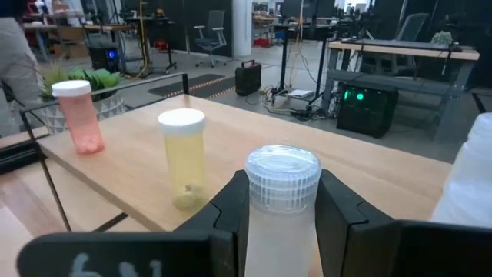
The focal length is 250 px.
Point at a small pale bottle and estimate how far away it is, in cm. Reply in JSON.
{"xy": [181, 121], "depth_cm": 14.1}
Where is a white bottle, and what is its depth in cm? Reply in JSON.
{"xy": [282, 166], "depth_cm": 9.6}
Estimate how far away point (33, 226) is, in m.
0.338
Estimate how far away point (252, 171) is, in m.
0.095
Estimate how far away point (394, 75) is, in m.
2.695
